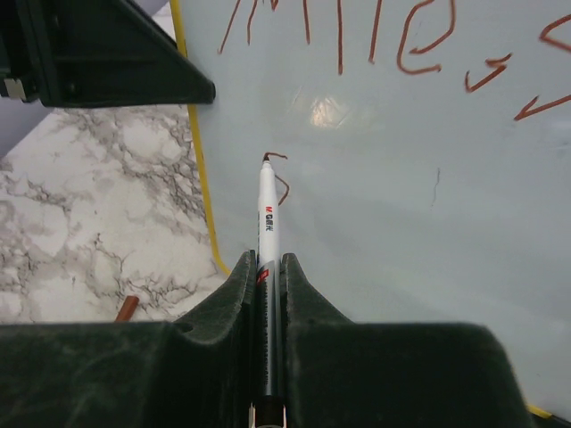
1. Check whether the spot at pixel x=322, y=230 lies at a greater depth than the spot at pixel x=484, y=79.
Yes
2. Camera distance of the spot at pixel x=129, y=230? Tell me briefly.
It's roughly 15.2 inches from the lens.
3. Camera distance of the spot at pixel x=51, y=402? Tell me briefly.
About 1.2 inches from the camera.
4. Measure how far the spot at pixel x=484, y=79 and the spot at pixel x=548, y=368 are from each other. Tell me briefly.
About 6.9 inches.
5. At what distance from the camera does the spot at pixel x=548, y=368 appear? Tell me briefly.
Roughly 8.0 inches from the viewpoint.
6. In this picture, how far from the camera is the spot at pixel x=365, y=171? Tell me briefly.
Estimated at 7.6 inches.
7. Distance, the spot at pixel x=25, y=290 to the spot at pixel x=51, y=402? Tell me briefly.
Just about 17.2 inches.
